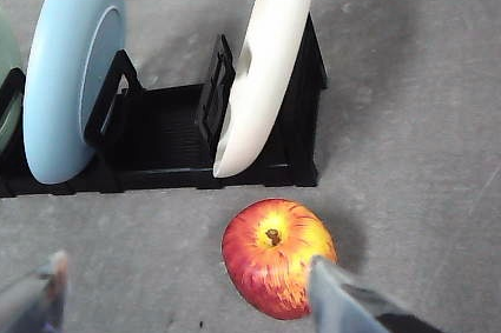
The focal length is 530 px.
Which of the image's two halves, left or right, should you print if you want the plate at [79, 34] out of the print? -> right
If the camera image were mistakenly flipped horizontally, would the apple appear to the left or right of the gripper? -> left
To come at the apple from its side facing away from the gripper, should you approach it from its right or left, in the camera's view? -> right
